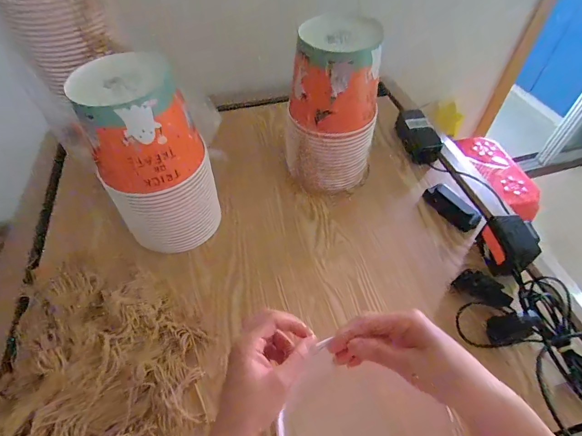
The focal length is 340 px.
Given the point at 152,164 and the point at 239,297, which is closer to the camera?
the point at 152,164

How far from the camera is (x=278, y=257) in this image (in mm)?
577

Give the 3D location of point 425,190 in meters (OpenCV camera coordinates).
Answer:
(0.266, -0.053, 0.680)

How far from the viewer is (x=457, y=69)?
1.191m

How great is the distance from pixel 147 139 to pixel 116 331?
0.835ft

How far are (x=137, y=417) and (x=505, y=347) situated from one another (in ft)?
1.652

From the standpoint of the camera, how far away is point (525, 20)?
105.6cm

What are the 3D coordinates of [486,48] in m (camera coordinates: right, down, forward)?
(0.642, -0.559, 1.140)

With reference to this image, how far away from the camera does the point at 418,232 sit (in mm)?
633

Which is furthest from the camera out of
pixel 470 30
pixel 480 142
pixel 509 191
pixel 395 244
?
pixel 470 30

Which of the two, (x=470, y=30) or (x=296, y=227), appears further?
(x=470, y=30)

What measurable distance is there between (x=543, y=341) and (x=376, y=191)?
358 millimetres

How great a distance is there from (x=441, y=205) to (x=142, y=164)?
0.525 m

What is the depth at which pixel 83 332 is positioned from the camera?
0.441 metres

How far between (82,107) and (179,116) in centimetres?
11.2

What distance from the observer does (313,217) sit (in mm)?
632

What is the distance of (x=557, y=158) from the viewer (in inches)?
70.93

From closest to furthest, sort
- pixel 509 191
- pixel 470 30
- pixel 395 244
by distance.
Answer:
pixel 395 244
pixel 509 191
pixel 470 30

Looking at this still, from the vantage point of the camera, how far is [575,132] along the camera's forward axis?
66.61 inches

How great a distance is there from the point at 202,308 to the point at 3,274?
0.305m

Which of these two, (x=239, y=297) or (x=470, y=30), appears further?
(x=470, y=30)

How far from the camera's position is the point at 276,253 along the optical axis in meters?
0.582

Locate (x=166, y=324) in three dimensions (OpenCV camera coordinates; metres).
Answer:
(-0.176, 0.150, 0.477)
